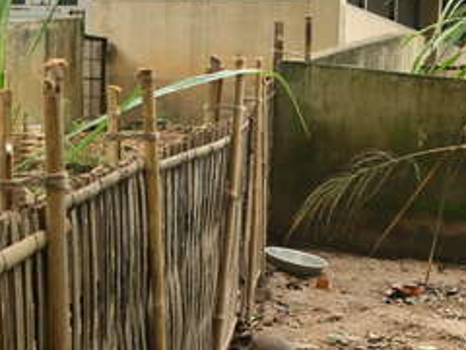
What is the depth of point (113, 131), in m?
3.654
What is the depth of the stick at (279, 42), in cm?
840.6
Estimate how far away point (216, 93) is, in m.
5.258
